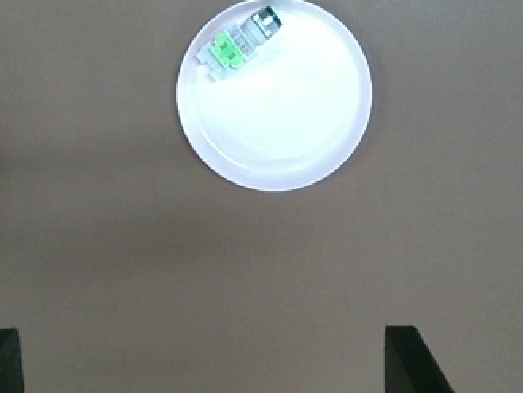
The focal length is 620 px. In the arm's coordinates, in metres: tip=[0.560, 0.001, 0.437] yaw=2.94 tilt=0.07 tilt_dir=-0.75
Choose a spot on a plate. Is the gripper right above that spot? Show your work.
Plate: at (274, 126)
Spot straight below the gripper: (255, 137)
Error right in the picture ≈ 0.019 m
Error up in the picture ≈ 0.010 m
Picture right, in the arm's axes = (cos(yaw), sin(yaw)) = (cos(2.94), sin(2.94)) = (-0.980, 0.200)
Picture up, in the arm's axes = (-sin(yaw), cos(yaw)) = (-0.200, -0.980)
Move = error right · picture right + error up · picture up = 0.019 · (-0.980, 0.200) + 0.010 · (-0.200, -0.980) = (-0.021, -0.006) m
Goal = tip + move = (0.560, 0.001) + (-0.021, -0.006) = (0.539, -0.005) m
Distance to move = √((-0.021)² + (-0.006)²) = 0.022 m
Lined up (within 0.02 m)? 0.022 ≥ 0.02, so no
